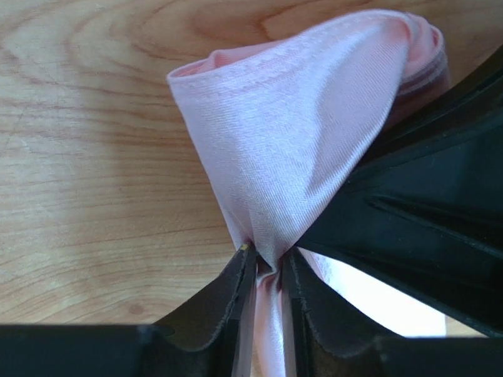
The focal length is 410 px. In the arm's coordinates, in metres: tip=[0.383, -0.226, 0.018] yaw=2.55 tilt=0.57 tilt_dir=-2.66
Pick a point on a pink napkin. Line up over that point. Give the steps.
Pink napkin: pixel (286, 100)
Going straight down, the gripper lands at: (262, 244)
Offset right in the picture: about -0.001 m
Offset up in the picture: about 0.059 m
Picture right, in the arm's axes = (cos(yaw), sin(yaw)) = (cos(2.55), sin(2.55)) = (-0.830, 0.558)
Picture up, in the arm's axes = (-sin(yaw), cos(yaw)) = (-0.558, -0.830)
Move = offset right * picture right + offset up * picture up = -0.001 * (-0.830, 0.558) + 0.059 * (-0.558, -0.830) = (-0.032, -0.050) m
New position = tip + move = (0.383, -0.226) + (-0.032, -0.050) = (0.351, -0.276) m
Distance to move = sqrt((-0.032)^2 + (-0.050)^2) = 0.059 m
Already lined up (within 0.02 m)? 0.059 >= 0.02, so no
